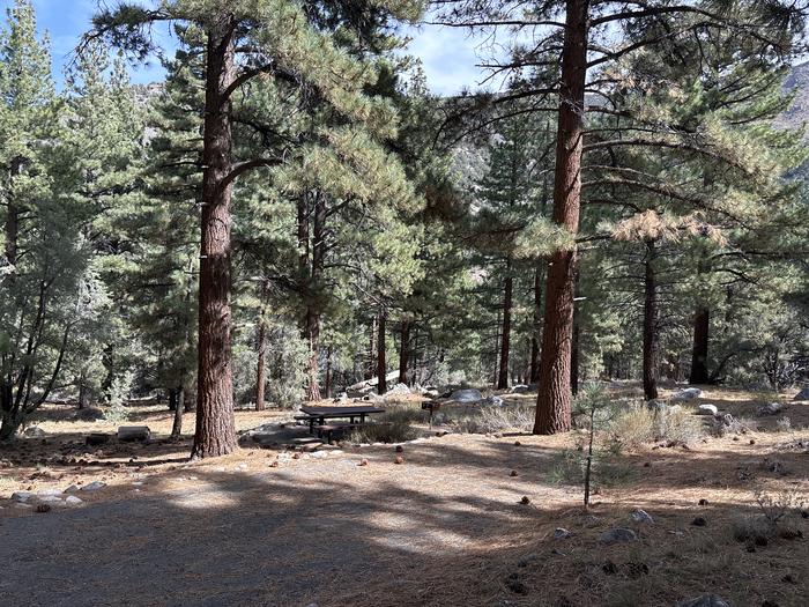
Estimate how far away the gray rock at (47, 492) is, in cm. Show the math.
Edges: (36, 494), (62, 494)
Physical span ≈ 28.8 cm
Apparent span = 62 − 36 = 26 px
Focal length ≈ 560 px
Depth = focal length × physical span ÷ apparent span = 560 × 28.8 ÷ 26 = 620.3 cm
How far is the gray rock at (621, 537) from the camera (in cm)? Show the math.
Edges: (600, 539), (636, 534)
Physical span ≈ 24.4 cm
Apparent span = √((636 − 600)² + (539 − 534)²) = 36 px
Depth = focal length × physical span ÷ apparent span = 560 × 24.4 ÷ 36 = 379.6 cm
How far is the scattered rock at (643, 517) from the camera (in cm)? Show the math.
Edges: (629, 515), (652, 517)
Physical span ≈ 17.1 cm
Apparent span = √((652 − 629)² + (517 − 515)²) = 23 px
Depth = focal length × physical span ÷ apparent span = 560 × 17.1 ÷ 23 = 416.3 cm
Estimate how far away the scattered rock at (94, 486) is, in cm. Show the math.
Edges: (80, 489), (106, 484)
Physical span ≈ 32.3 cm
Apparent span = √((106 − 80)² + (489 − 484)²) = 26 px
Depth = focal length × physical span ÷ apparent span = 560 × 32.3 ÷ 26 = 695.7 cm
